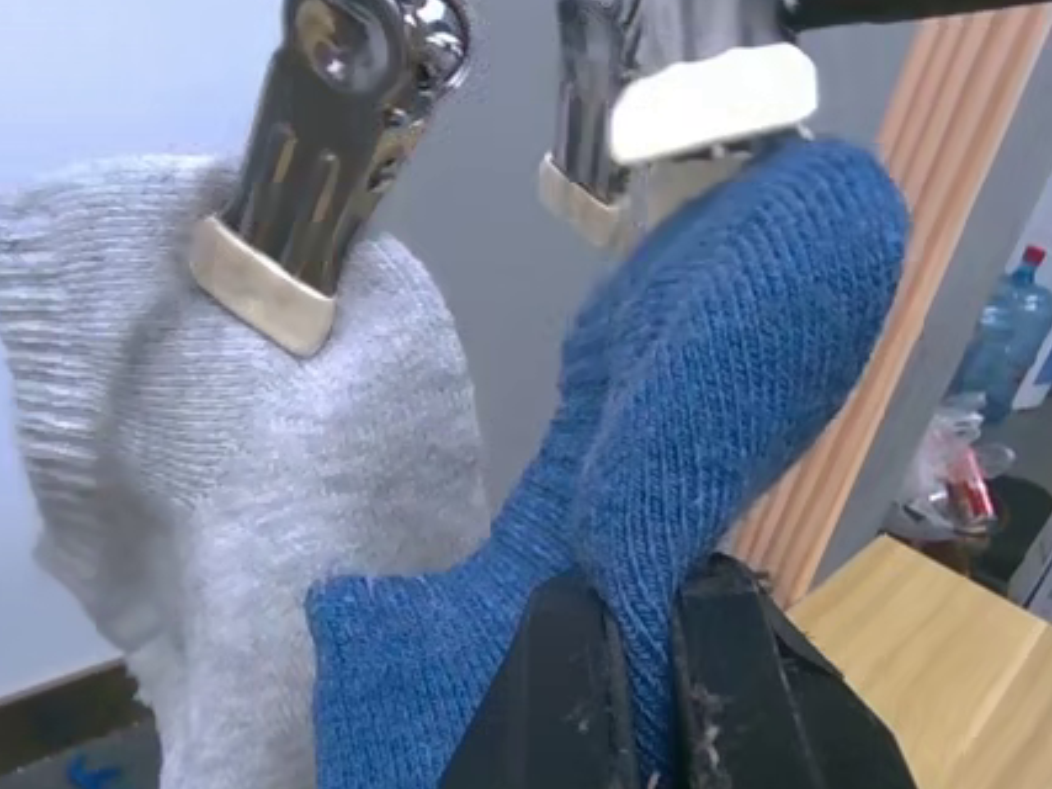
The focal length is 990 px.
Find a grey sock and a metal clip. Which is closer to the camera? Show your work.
Grey sock: at (247, 585), depth: about 15.6 cm
Metal clip: at (688, 80), depth: about 11.8 cm
Depths: 11.8 < 15.6
Answer: metal clip
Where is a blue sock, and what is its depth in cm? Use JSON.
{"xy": [693, 415], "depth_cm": 8.9}
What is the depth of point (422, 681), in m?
0.106
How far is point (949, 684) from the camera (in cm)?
44.6
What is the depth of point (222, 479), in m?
0.156
